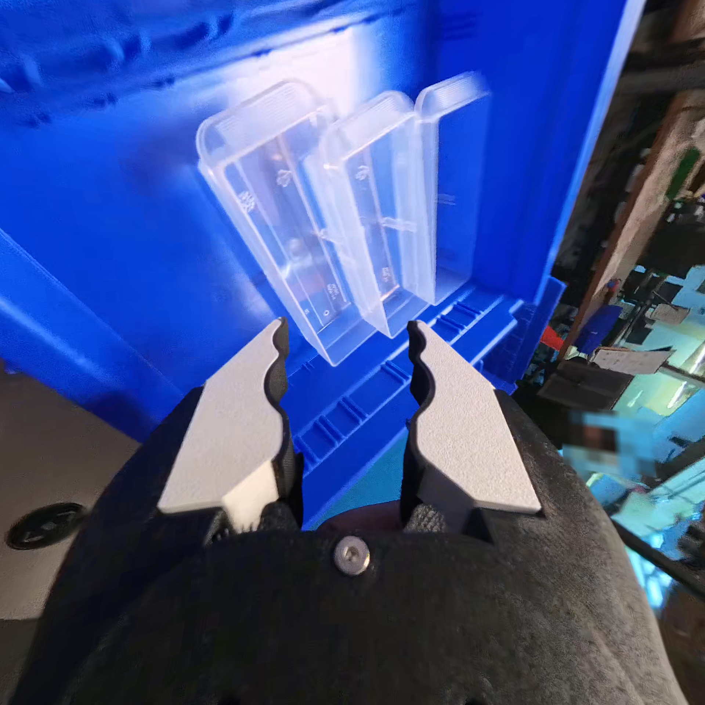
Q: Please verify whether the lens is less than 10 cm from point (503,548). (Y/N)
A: Y
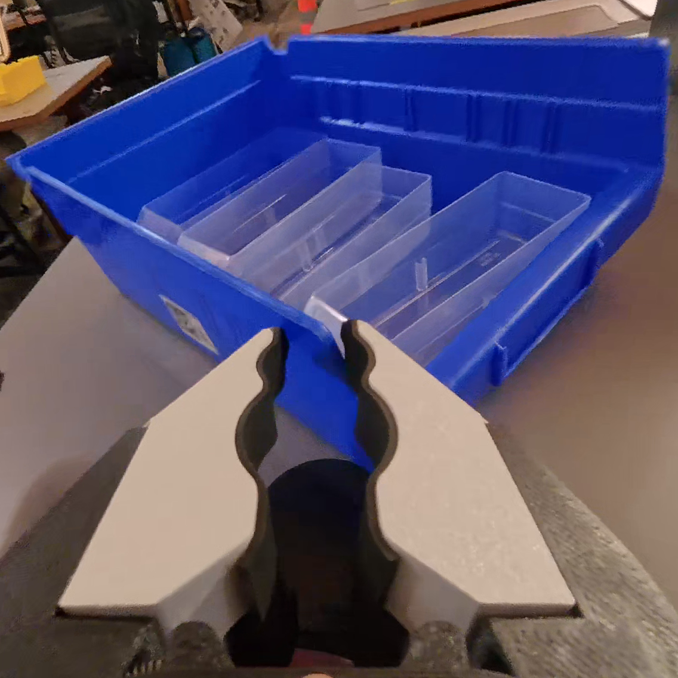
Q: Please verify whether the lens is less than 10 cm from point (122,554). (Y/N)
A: Y
